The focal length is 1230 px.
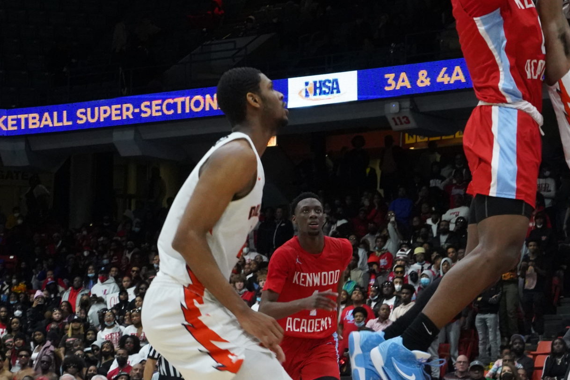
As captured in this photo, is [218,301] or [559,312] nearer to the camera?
[218,301]

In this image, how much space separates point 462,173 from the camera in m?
21.5

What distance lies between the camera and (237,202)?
4972mm

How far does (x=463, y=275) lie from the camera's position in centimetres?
541

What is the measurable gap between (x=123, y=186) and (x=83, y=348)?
40.8ft

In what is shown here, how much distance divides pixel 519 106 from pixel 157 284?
72.5 inches

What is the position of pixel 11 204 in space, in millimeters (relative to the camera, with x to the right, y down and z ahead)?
(-6916, 375, 31968)

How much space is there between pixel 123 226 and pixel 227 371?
21.0 metres

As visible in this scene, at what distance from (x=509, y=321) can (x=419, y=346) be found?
1107 cm

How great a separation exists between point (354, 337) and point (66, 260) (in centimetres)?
1986

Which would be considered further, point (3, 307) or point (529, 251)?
point (3, 307)

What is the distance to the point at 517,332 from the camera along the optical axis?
16216mm

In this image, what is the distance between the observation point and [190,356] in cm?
497

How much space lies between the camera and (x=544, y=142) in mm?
23129

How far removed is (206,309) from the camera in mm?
4964

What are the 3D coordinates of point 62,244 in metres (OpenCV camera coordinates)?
(-4.59, 1.15, 25.93)

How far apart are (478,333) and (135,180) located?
16.2 metres

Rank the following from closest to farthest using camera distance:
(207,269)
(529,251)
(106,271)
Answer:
(207,269), (529,251), (106,271)

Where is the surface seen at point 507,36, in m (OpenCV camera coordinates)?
(1.03, -0.71, 5.68)

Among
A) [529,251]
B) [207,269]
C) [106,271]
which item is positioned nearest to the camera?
[207,269]

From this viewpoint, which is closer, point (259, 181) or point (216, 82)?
point (259, 181)

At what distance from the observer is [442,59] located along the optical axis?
20.9 meters

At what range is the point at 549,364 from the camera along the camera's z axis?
13.4 meters
